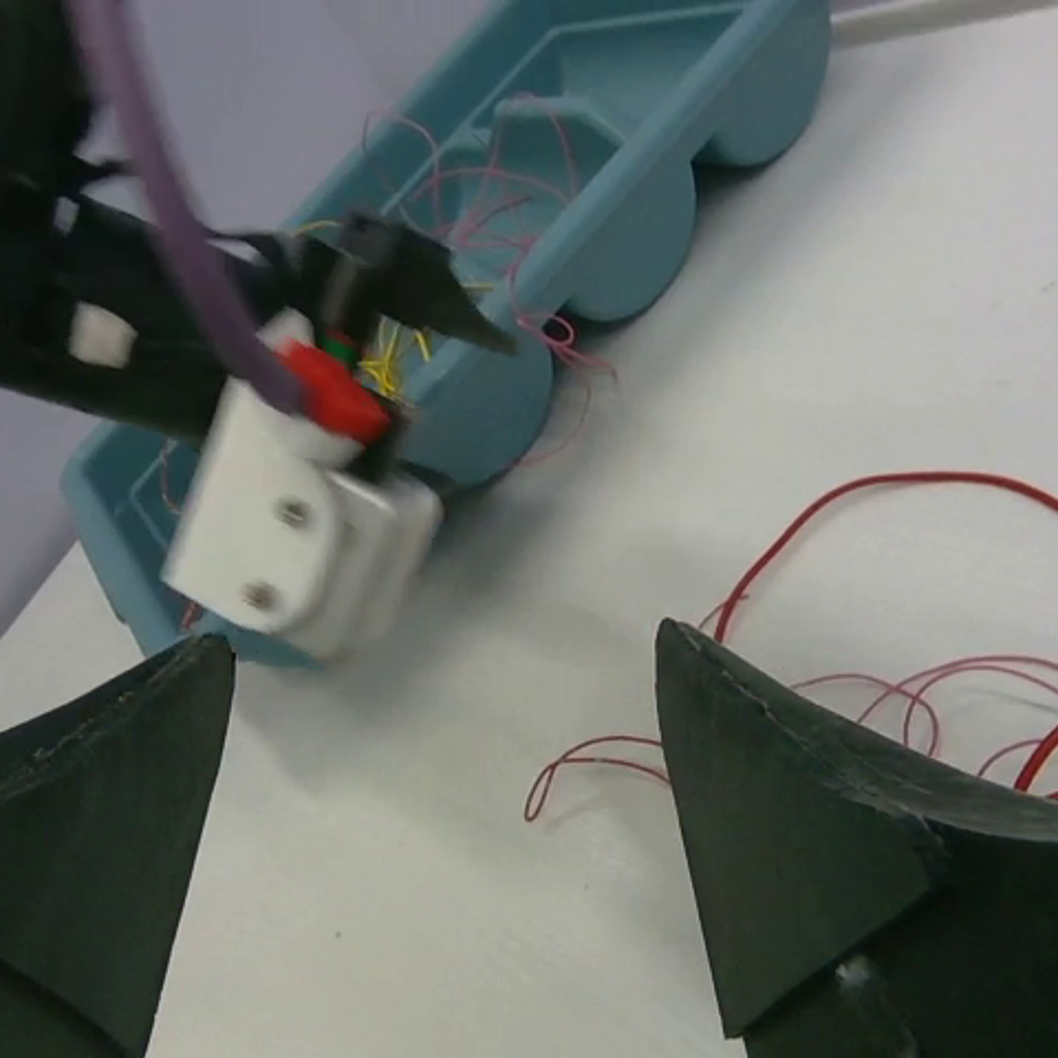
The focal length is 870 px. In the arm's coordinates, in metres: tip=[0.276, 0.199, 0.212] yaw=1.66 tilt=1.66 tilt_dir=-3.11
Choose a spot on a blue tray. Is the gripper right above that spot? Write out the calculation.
Blue tray: at (602, 258)
Where the gripper would land: (793, 977)
Error right in the image ≈ 0.014 m (measured in the arm's xy plane; from this camera angle, the point appears left of the landing spot)
Error up in the image ≈ 0.307 m
Image right, in the arm's axes = (cos(yaw), sin(yaw)) = (cos(1.66), sin(1.66)) = (-0.089, 0.996)
Image up, in the arm's axes = (-sin(yaw), cos(yaw)) = (-0.996, -0.089)
Move = error right × image right + error up × image up = 0.014 × (-0.089, 0.996) + 0.307 × (-0.996, -0.089) = (-0.307, -0.013) m
Target = tip + move = (0.276, 0.199) + (-0.307, -0.013) = (-0.031, 0.186) m
Distance to move = √((-0.307)² + (-0.013)²) = 0.307 m
Lined up (within 0.02 m)? 0.307 ≥ 0.02, so no
